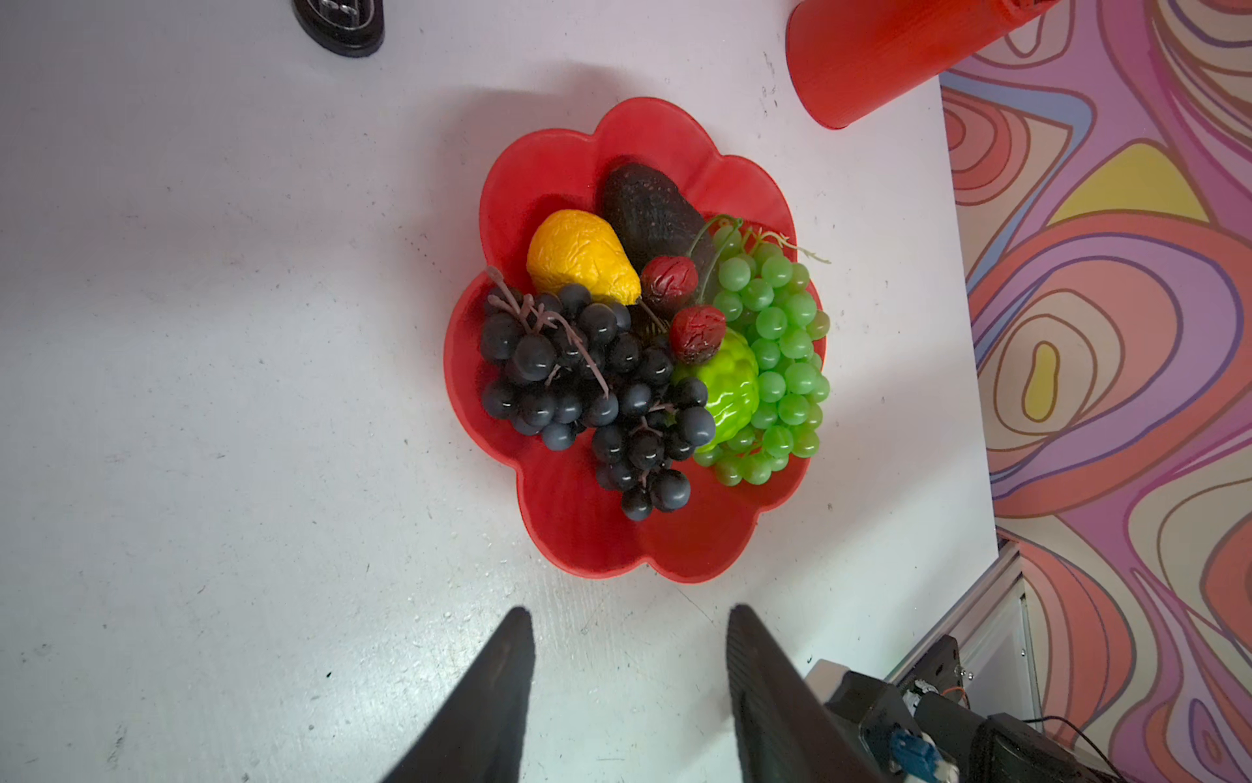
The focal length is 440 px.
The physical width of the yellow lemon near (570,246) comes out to 35 millimetres.
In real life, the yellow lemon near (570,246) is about 51 millimetres long.
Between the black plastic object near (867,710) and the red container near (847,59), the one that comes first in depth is the black plastic object.
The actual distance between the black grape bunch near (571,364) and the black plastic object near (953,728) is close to 460 millimetres.
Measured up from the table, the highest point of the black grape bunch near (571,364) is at 85 millimetres.
